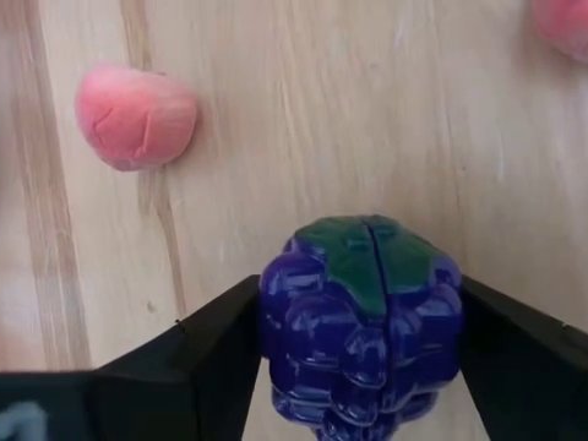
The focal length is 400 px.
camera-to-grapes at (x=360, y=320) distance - 0.077 meters
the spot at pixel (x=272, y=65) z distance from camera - 0.124 meters
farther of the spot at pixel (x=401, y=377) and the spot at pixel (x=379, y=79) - the spot at pixel (x=379, y=79)
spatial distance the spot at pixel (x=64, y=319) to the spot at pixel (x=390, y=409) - 0.138 meters
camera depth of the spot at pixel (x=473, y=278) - 0.106 meters
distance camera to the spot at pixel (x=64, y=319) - 0.162 meters
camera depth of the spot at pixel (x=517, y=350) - 0.070 meters
